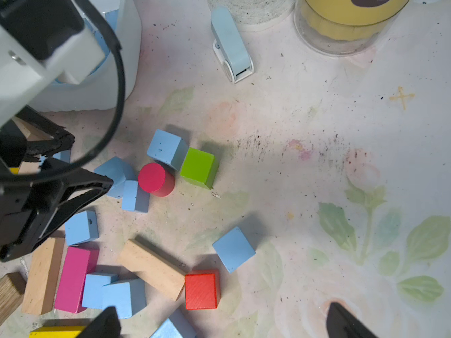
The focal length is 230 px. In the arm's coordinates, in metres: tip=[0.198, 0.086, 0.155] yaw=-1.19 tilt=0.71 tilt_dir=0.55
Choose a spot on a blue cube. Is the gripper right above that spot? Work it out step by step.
Blue cube: at (233, 248)
Going straight down, the gripper lands at: (240, 270)
Offset right in the picture ~ -0.004 m
Offset up in the picture ~ 0.021 m
Picture right, in the arm's axes = (cos(yaw), sin(yaw)) = (cos(-1.19), sin(-1.19)) = (0.372, -0.928)
Picture up, in the arm's axes = (-sin(yaw), cos(yaw)) = (0.928, 0.372)
Move = offset right * picture right + offset up * picture up = -0.004 * (0.372, -0.928) + 0.021 * (0.928, 0.372) = (0.018, 0.012) m
Goal = tip + move = (0.198, 0.086) + (0.018, 0.012) = (0.216, 0.098) m
Distance to move = sqrt(0.018**2 + 0.012**2) = 0.022 m
Lined up (within 0.02 m)? 0.022 >= 0.02, so no
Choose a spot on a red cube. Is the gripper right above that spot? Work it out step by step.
Red cube: at (202, 281)
Going straight down, the gripper lands at: (240, 270)
Offset right in the picture ~ -0.033 m
Offset up in the picture ~ -0.006 m
Picture right, in the arm's axes = (cos(yaw), sin(yaw)) = (cos(-1.19), sin(-1.19)) = (0.372, -0.928)
Picture up, in the arm's axes = (-sin(yaw), cos(yaw)) = (0.928, 0.372)
Move = offset right * picture right + offset up * picture up = -0.033 * (0.372, -0.928) + (-0.006) * (0.928, 0.372) = (-0.018, 0.028) m
Goal = tip + move = (0.198, 0.086) + (-0.018, 0.028) = (0.180, 0.114) m
Distance to move = sqrt((-0.018)**2 + 0.028**2) = 0.033 m
Lined up (within 0.02 m)? 0.033 >= 0.02, so no
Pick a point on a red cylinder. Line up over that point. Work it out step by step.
Red cylinder: at (155, 178)
Going straight down, the gripper lands at: (240, 270)
Offset right in the picture ~ -0.084 m
Offset up in the picture ~ 0.086 m
Picture right, in the arm's axes = (cos(yaw), sin(yaw)) = (cos(-1.19), sin(-1.19)) = (0.372, -0.928)
Picture up, in the arm's axes = (-sin(yaw), cos(yaw)) = (0.928, 0.372)
Move = offset right * picture right + offset up * picture up = -0.084 * (0.372, -0.928) + 0.086 * (0.928, 0.372) = (0.049, 0.110) m
Goal = tip + move = (0.198, 0.086) + (0.049, 0.110) = (0.247, 0.196) m
Distance to move = sqrt(0.049**2 + 0.110**2) = 0.120 m
Lined up before moving (within 0.02 m)? 0.120 >= 0.02, so no
